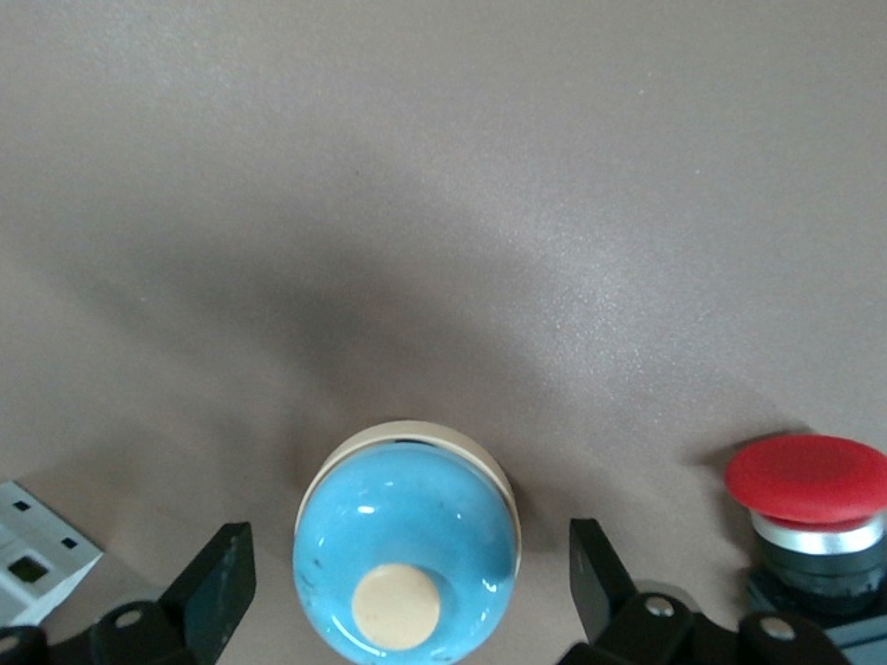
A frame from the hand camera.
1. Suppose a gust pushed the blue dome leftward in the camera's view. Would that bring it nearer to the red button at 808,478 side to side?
No
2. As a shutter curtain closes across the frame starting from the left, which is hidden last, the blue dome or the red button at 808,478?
The red button
